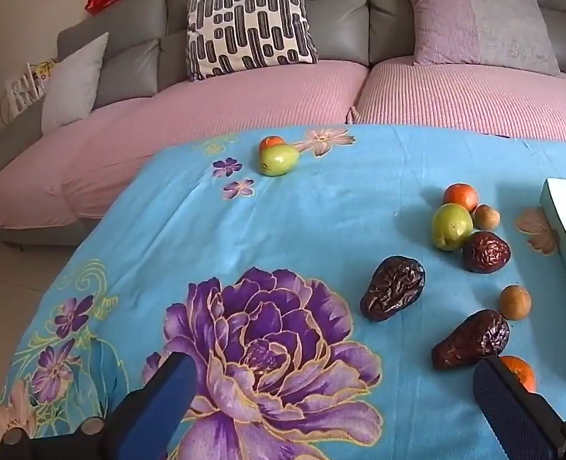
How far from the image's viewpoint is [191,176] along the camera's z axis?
44.4cm

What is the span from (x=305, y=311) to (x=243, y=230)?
12.3 centimetres

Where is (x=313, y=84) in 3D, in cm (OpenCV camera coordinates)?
(5.9, -32.9, 69.6)

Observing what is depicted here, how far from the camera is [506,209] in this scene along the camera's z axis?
28.6cm

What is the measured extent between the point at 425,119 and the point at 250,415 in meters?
0.50

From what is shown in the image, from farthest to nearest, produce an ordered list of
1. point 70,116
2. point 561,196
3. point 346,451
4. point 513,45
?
1. point 70,116
2. point 513,45
3. point 561,196
4. point 346,451

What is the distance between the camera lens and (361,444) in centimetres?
16.2

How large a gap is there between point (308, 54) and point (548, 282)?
33.00 inches

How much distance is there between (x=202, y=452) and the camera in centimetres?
17.6

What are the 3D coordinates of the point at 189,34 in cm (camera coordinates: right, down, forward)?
(-30.9, -60.5, 88.0)

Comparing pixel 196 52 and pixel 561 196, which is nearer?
pixel 561 196

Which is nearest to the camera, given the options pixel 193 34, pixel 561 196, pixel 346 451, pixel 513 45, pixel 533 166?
pixel 346 451

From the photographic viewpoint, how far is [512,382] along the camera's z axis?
7.4cm

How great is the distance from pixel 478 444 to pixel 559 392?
2.84 inches

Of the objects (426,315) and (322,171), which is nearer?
(426,315)

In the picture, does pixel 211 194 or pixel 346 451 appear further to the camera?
pixel 211 194

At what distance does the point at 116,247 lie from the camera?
353 mm

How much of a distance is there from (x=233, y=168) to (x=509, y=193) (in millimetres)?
343

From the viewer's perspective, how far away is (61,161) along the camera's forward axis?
33.15 inches

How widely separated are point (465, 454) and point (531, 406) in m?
0.12

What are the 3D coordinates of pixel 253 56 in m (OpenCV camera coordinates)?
(-0.097, -0.487, 0.841)

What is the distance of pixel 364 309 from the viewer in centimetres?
22.1

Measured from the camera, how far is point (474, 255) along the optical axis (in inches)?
8.91
